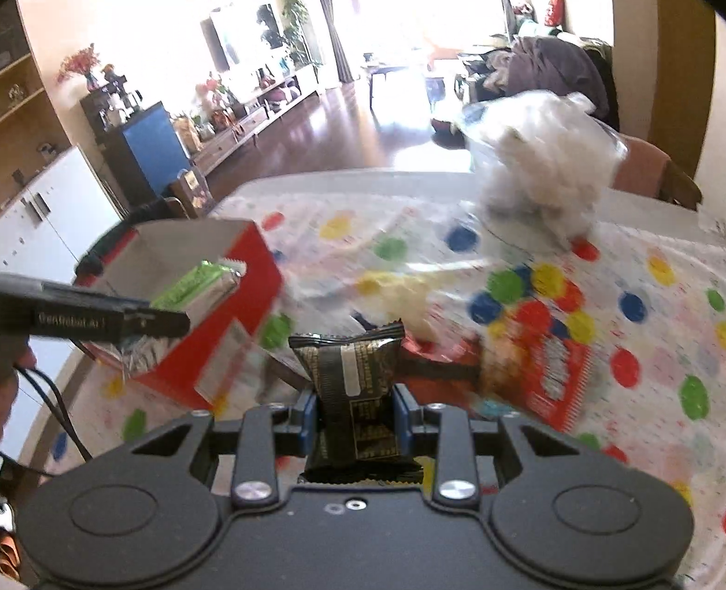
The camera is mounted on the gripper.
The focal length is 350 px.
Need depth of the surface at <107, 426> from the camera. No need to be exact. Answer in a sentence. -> From the lens, the surface at <107, 426> is about 0.35m away.
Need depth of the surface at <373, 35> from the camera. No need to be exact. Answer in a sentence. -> From the lens, the surface at <373, 35> is about 3.65m away.
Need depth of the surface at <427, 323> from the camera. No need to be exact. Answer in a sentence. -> From the lens, the surface at <427, 323> is about 0.35m away.
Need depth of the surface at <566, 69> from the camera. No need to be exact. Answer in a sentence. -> From the lens, the surface at <566, 69> is about 1.23m away.
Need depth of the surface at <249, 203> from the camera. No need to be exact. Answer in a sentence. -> From the lens, the surface at <249, 203> is about 0.66m away.
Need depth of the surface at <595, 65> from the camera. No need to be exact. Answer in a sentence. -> From the lens, the surface at <595, 65> is about 1.18m away.
